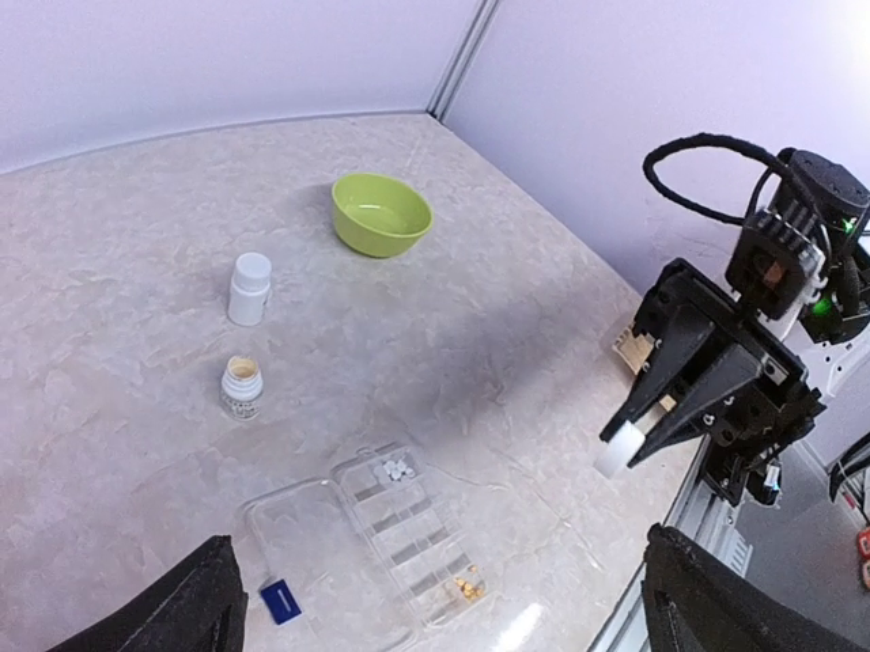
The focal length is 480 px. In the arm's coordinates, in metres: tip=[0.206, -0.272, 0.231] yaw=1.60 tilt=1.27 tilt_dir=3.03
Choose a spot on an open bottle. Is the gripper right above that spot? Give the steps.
Open bottle: at (242, 386)
Going straight down, the gripper lands at: (299, 648)
Gap right in the image ≈ -0.065 m
Gap up in the image ≈ 0.157 m
Image right, in the arm's axes = (cos(yaw), sin(yaw)) = (cos(1.60), sin(1.60)) = (-0.029, 1.000)
Image up, in the arm's axes = (-sin(yaw), cos(yaw)) = (-1.000, -0.029)
Move = gap right × image right + gap up × image up = -0.065 × (-0.029, 1.000) + 0.157 × (-1.000, -0.029) = (-0.155, -0.070) m
Goal = tip + move = (0.206, -0.272) + (-0.155, -0.070) = (0.051, -0.342) m
Length of the move = √((-0.155)² + (-0.070)²) = 0.170 m
Lined up (within 0.02 m)? 0.170 ≥ 0.02, so no
